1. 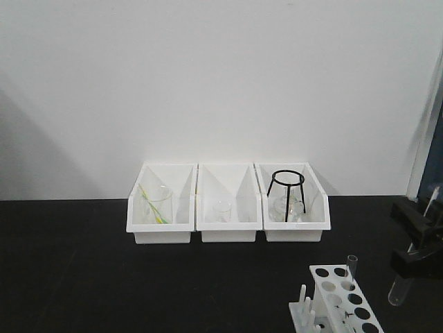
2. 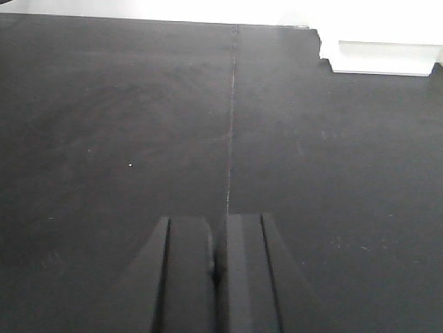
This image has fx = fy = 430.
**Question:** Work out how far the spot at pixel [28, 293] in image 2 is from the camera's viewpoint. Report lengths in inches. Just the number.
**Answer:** 11.3

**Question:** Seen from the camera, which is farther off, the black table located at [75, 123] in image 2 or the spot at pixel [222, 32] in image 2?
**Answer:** spot at pixel [222, 32] in image 2

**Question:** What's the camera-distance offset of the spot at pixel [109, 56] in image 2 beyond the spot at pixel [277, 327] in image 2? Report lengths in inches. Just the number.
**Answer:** 21.3

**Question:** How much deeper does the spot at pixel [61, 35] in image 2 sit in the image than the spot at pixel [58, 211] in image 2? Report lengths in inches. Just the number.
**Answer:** 12.9

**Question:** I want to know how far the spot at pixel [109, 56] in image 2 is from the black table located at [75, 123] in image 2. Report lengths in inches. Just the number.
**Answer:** 7.7

